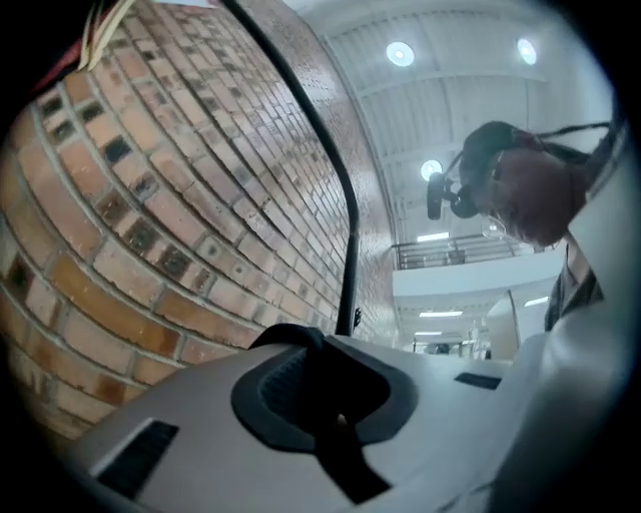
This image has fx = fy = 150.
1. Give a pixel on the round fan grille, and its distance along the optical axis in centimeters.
no round fan grille visible
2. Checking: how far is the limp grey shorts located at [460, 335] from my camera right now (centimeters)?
not in frame
3. Which is the more faraway one, point [421, 183] or the thin pole located at [344, 177]?
point [421, 183]
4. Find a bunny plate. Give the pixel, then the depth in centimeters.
no bunny plate in view
5. How far back from the lens is point [212, 350] (centimeters)?
22.9
